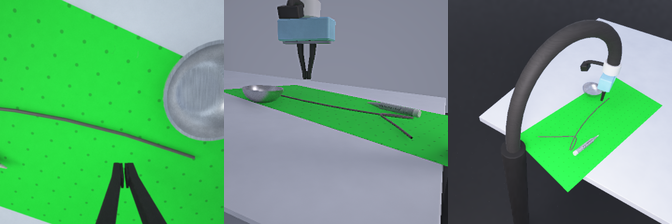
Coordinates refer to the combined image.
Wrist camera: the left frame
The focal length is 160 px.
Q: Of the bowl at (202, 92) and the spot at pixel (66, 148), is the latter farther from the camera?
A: yes
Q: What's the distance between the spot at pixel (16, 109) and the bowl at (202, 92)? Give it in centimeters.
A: About 22 centimeters.
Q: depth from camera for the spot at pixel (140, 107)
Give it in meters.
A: I'd estimate 0.19 meters.
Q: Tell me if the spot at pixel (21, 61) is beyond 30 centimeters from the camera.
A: no
